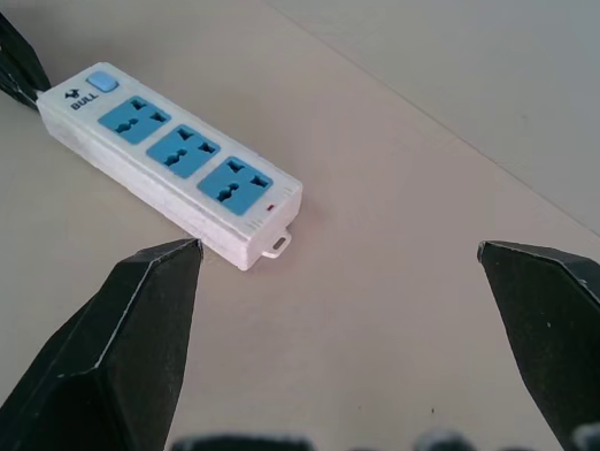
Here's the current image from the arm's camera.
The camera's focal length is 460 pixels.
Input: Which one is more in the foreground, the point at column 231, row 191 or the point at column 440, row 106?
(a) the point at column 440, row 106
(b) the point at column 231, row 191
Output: b
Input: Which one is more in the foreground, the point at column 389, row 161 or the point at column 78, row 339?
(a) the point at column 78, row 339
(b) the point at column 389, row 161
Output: a
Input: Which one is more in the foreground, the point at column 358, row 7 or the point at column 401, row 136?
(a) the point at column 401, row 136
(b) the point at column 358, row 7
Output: a
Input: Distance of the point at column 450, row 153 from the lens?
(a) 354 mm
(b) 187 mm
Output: a
